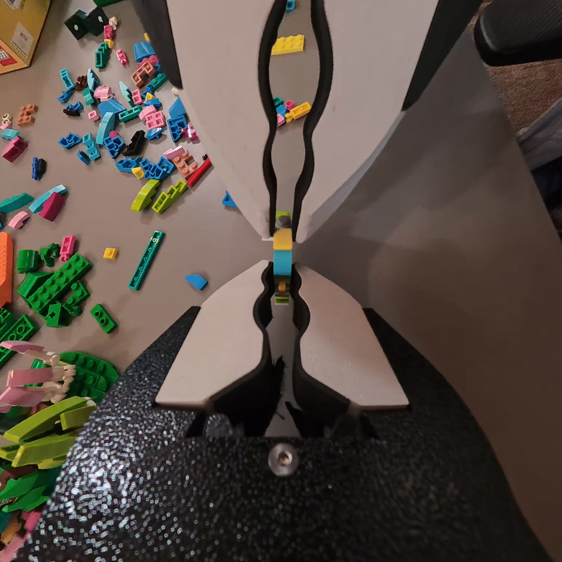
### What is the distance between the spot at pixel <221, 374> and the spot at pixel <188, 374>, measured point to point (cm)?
0.9 centimetres

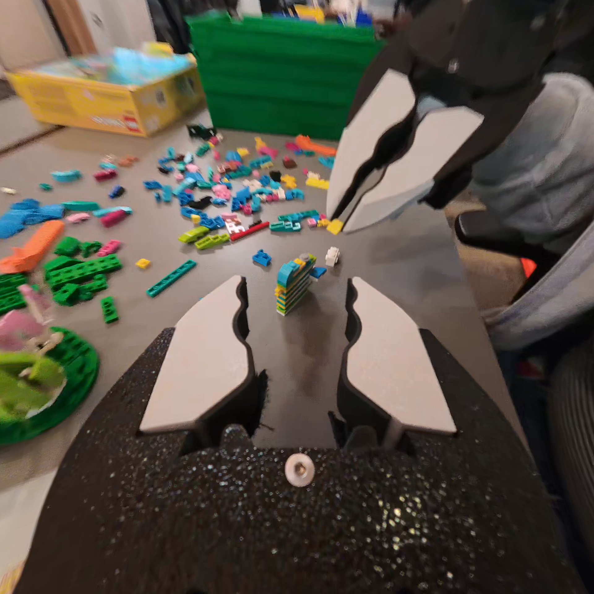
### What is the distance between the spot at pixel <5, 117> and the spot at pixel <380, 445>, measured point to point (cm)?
69.4 centimetres

